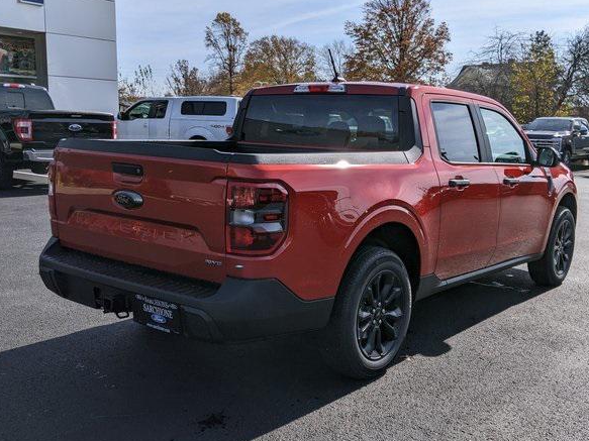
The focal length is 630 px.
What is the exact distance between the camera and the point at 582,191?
49.6 ft

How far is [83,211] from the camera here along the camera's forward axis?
3826 millimetres

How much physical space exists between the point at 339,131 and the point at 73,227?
1923 mm

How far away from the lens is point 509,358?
420cm

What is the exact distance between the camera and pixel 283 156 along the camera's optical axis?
318 cm

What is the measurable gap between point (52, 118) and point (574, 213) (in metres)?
9.18

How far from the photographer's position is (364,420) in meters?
3.31

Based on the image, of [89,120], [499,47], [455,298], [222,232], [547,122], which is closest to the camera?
[222,232]

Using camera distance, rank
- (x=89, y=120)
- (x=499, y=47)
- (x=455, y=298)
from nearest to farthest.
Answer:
(x=455, y=298) → (x=89, y=120) → (x=499, y=47)

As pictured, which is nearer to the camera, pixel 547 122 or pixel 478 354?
pixel 478 354

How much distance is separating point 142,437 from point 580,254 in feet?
20.6

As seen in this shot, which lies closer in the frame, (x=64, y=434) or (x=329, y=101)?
(x=64, y=434)

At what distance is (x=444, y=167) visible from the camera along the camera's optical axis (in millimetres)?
4289

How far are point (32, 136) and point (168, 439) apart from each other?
31.6 ft

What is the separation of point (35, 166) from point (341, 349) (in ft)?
31.3

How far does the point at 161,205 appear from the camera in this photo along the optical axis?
3.33 metres

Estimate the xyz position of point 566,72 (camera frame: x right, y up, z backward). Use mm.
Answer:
(15831, 8652, -36256)

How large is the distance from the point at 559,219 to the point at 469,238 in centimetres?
186

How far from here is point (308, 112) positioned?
15.2ft

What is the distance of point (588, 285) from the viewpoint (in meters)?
6.19

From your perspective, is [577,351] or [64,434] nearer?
[64,434]

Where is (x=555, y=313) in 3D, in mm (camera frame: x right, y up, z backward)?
(2199, -784, -5250)

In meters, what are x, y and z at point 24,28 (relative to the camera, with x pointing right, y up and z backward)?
(-7.87, 5.60, -18.35)
